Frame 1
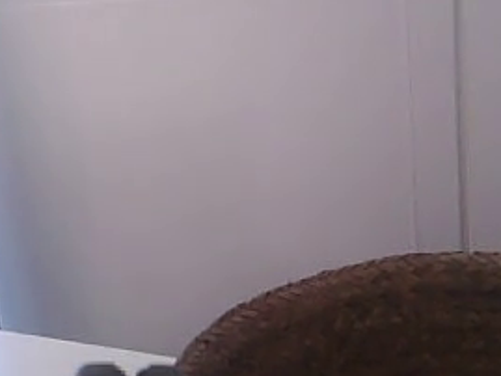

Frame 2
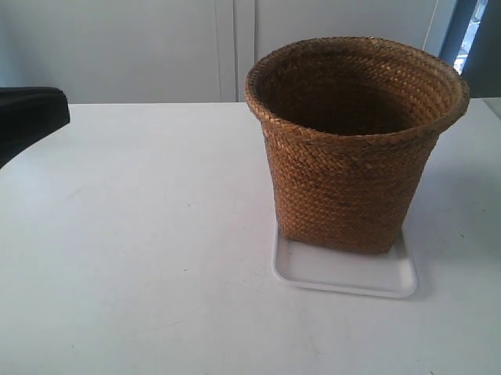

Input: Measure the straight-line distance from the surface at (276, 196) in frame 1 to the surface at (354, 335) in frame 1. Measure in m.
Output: 0.8
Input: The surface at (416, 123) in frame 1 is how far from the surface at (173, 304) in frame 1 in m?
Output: 0.5
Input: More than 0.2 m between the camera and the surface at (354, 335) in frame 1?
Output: Yes.
